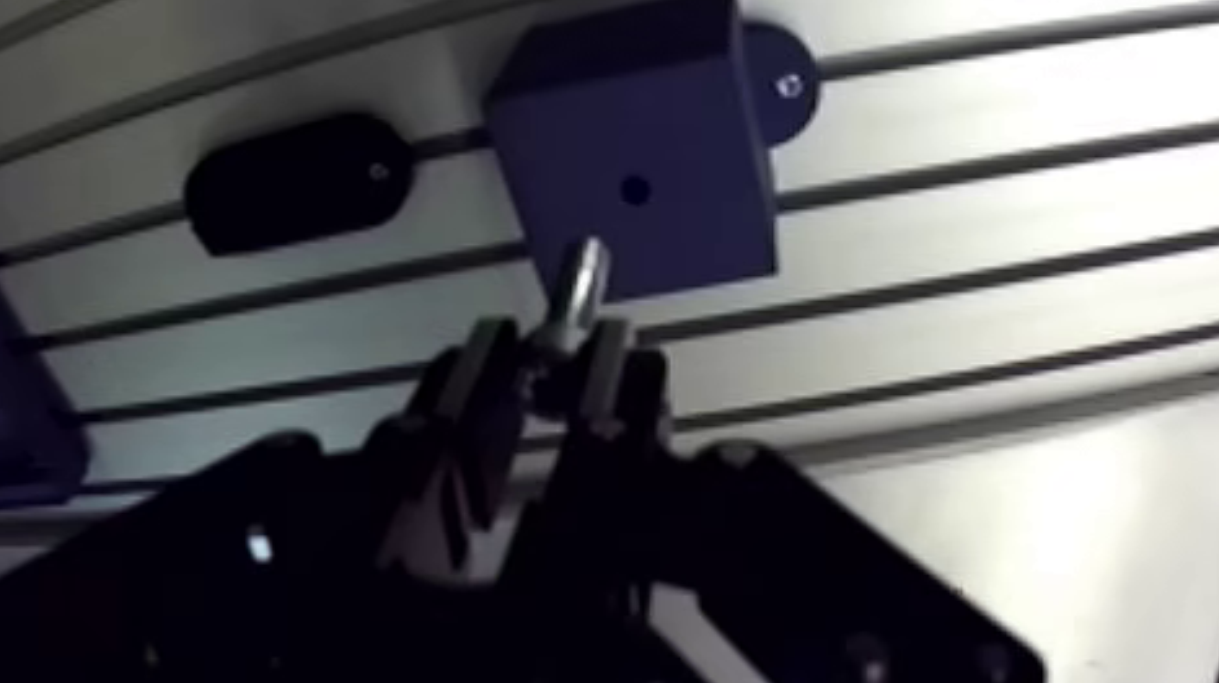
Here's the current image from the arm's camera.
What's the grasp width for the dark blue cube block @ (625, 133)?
Roughly 7.6 centimetres
